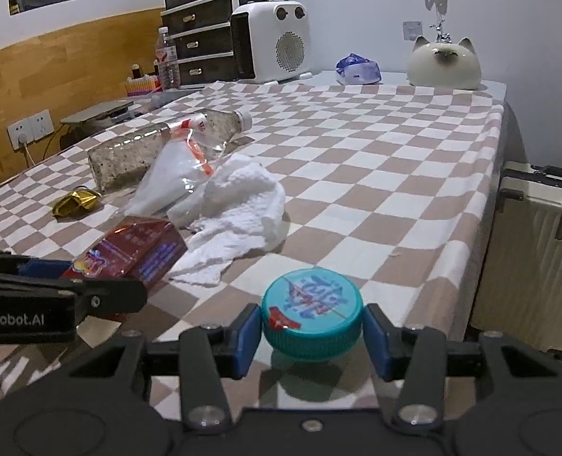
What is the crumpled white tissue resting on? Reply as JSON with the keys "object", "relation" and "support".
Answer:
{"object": "crumpled white tissue", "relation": "on", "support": "table with a checked cloth"}
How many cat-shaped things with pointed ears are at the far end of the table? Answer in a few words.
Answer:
Just one
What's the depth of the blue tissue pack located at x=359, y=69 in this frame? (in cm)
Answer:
76.7
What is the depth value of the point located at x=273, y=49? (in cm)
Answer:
85.3
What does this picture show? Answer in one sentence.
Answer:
A robot gripper holds a teal bottle cap over a table with a checked cloth, where a crumpled tissue, a plastic bottle, wrappers and other items lie.
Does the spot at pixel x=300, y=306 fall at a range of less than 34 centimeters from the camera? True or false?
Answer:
true
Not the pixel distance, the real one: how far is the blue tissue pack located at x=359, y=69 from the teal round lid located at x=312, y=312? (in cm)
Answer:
76.7
